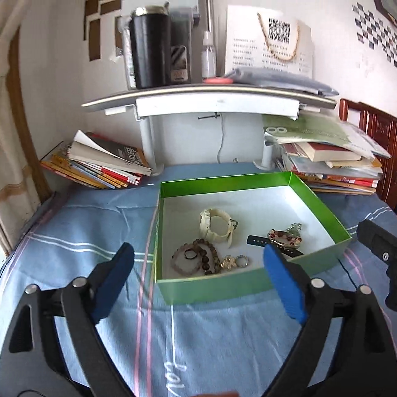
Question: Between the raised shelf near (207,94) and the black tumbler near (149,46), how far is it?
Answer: 141 millimeters

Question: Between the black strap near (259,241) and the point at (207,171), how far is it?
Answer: 306 millimeters

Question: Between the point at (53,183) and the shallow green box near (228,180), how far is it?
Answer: 491 millimeters

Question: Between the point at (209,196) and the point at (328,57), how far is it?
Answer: 640 millimeters

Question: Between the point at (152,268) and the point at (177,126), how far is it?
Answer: 418 millimeters

